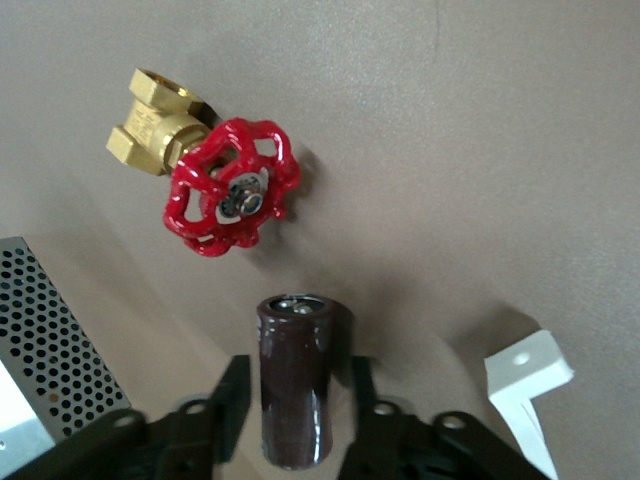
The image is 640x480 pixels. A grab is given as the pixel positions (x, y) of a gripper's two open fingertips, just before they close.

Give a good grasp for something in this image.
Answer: [[192, 271], [306, 79]]

